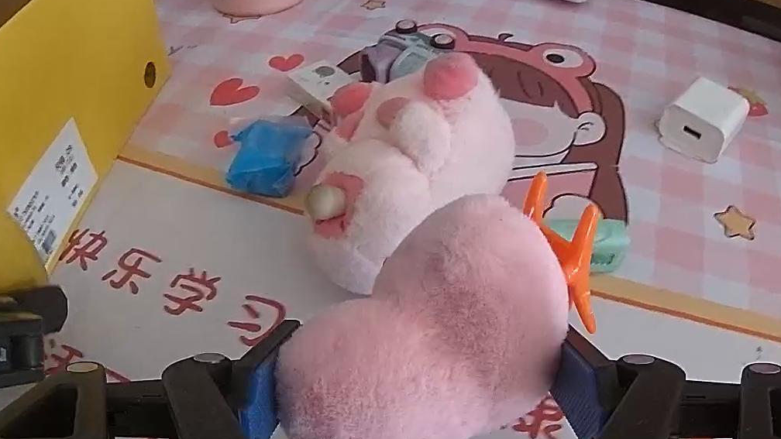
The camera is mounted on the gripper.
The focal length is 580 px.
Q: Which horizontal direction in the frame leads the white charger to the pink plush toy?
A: Left.
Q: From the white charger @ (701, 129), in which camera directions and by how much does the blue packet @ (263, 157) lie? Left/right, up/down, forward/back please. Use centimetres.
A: Left: 24.6 centimeters; down: 2.0 centimeters; back: 3.2 centimeters.
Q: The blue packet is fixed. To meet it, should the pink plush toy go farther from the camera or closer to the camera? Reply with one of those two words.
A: Farther.
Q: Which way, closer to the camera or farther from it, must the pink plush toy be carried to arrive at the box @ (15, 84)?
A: Farther.
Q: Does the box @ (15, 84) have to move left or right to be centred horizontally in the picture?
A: Right.
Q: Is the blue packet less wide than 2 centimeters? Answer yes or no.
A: No.
